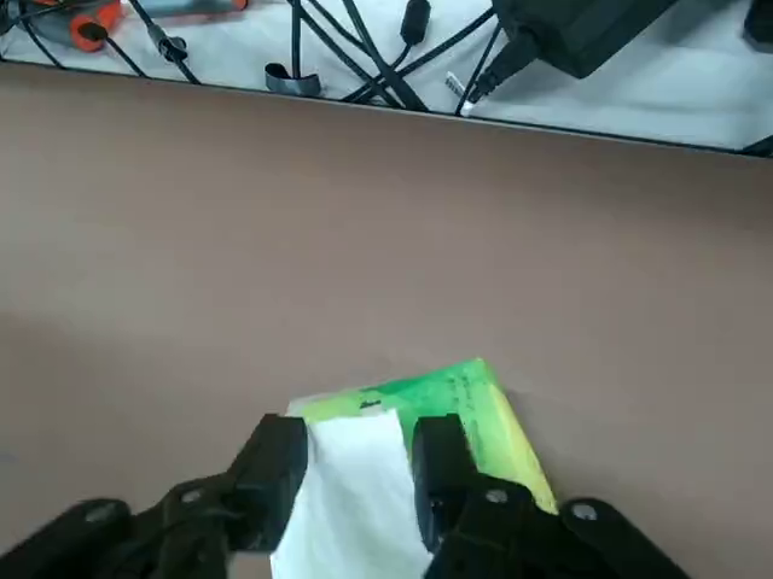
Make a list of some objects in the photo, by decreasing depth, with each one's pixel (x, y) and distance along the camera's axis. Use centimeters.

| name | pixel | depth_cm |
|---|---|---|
| black cable | [364, 93] | 32.5 |
| black cable | [372, 86] | 32.2 |
| black cable | [402, 89] | 31.4 |
| black power adapter | [576, 37] | 24.5 |
| green yellow tissue packet | [499, 446] | 17.8 |

